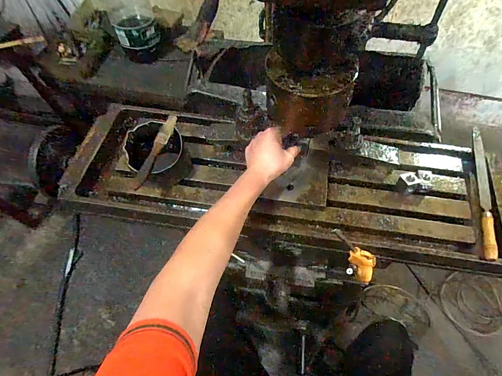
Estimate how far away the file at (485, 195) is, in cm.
54.3
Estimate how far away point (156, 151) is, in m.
0.51
